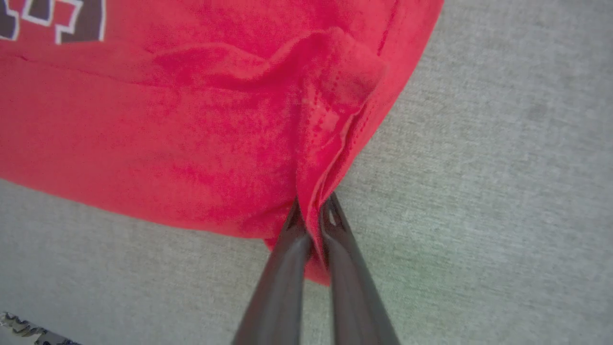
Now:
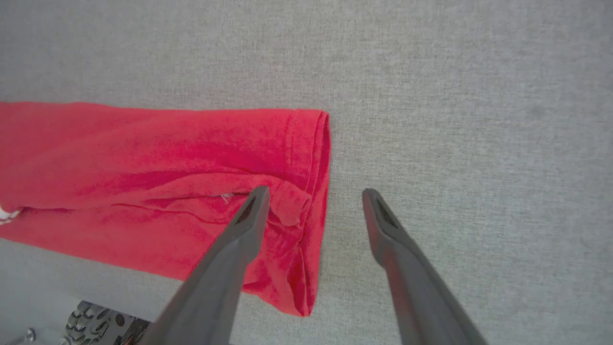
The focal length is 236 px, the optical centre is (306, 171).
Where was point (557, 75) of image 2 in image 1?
out of view
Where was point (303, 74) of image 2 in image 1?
[433, 59]
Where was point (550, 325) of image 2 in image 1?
out of view
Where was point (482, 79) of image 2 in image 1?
out of view
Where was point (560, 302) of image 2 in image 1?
out of view
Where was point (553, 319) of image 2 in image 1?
out of view
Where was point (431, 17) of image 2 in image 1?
out of view
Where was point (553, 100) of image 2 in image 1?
out of view
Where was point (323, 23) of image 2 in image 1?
out of view
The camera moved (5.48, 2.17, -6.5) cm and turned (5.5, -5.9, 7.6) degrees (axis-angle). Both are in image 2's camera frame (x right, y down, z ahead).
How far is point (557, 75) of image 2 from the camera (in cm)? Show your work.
In image 1: out of view, so can't triangulate
Estimated depth ≈ 12.5 cm
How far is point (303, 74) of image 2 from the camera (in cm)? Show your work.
In image 1: (433, 59)
Lens distortion: small
With the camera's turn undone = (433, 59) rotated by (-5.5, 5.9, -7.6) degrees = (444, 63)
Disparity in x = 444 - 303 = 141 px
Pixels from centre = 444 - 306 = 138 px
Depth = (focal length · move right - pixels from centre · move ahead) / disparity = (236 · 5.48 - 138 · (-6.5)) / 141 = (1293.28 - (-897)) / 141 = 2190.28 / 141 = 15.5 cm
